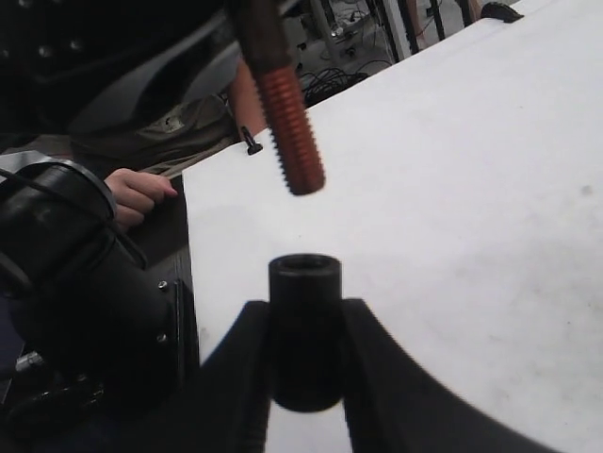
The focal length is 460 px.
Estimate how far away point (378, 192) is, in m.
0.454
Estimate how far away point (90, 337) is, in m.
0.360
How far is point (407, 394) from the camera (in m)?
0.074
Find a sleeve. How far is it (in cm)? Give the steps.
Location: (303, 283)
Edges: (306, 254), (306, 411)
Size in the image = 411 - 254 = 157 px
Actual size ≈ 3.8 cm
Depth = focal length · actual size / size in the image = 460 · 3.8 / 157 = 11.1 cm
